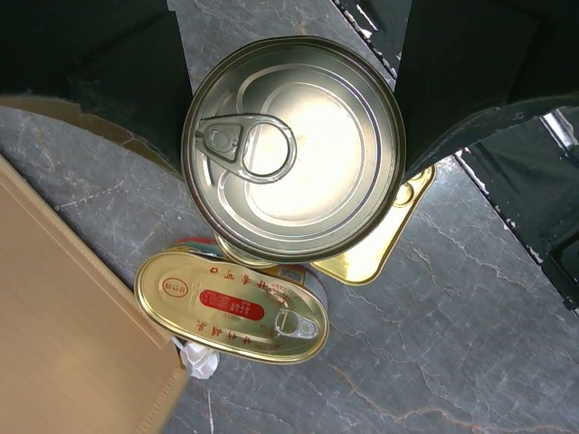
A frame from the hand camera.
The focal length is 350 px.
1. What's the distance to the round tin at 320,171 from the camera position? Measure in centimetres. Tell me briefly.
Roughly 11.6 centimetres from the viewpoint.
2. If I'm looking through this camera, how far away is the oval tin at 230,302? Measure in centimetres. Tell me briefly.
About 26.2 centimetres.
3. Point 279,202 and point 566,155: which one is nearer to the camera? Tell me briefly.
Closer: point 279,202
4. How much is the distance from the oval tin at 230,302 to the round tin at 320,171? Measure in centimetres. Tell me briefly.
Around 17.4 centimetres, point to point.
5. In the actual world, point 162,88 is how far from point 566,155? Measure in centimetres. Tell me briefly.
Just about 27.9 centimetres.
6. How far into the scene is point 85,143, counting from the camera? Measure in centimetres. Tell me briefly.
About 28.9 centimetres.
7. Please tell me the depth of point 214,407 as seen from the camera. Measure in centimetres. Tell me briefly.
The camera is 32.8 centimetres from point 214,407.
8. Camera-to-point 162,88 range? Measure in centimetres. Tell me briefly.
Point 162,88 sits about 9.9 centimetres away.
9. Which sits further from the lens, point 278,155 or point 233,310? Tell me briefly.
Point 233,310, I'd say.
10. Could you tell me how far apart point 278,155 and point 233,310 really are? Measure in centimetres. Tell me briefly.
Around 17.8 centimetres.
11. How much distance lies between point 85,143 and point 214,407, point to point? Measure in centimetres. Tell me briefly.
Around 26.2 centimetres, point to point.
